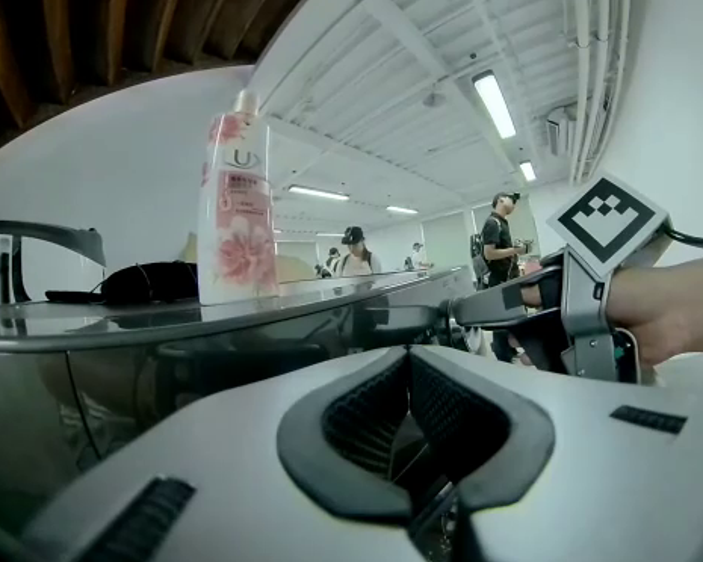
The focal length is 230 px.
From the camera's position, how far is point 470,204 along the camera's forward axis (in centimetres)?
399.6

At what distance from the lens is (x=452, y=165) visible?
334.5 centimetres

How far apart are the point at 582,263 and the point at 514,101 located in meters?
2.917

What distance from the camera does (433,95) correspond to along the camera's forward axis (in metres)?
1.388

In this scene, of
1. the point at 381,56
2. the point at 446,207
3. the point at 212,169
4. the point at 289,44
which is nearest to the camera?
the point at 212,169

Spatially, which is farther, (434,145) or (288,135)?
(434,145)

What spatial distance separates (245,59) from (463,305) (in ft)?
6.845

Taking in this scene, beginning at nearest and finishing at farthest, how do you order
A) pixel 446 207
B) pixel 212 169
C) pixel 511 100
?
pixel 212 169 → pixel 511 100 → pixel 446 207

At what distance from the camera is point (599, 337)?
97 mm

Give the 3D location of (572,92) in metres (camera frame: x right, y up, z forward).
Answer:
(2.374, 2.022, 1.218)

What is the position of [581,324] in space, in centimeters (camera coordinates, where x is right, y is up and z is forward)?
(14.3, -3.5, 10.2)

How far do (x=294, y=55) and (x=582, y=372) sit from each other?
1.954 meters

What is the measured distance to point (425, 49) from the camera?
1040 millimetres

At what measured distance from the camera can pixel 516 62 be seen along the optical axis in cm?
109.9

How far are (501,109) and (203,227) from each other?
96.21 inches

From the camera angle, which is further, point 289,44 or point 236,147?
point 289,44

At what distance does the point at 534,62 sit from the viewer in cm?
103.2

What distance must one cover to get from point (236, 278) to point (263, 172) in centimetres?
10.1

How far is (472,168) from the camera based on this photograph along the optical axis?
11.239ft

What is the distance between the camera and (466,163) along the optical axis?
324.5cm

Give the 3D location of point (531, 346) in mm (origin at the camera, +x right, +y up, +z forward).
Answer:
(148, -63, 157)

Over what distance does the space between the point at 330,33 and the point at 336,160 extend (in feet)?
7.048

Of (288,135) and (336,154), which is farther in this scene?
(336,154)
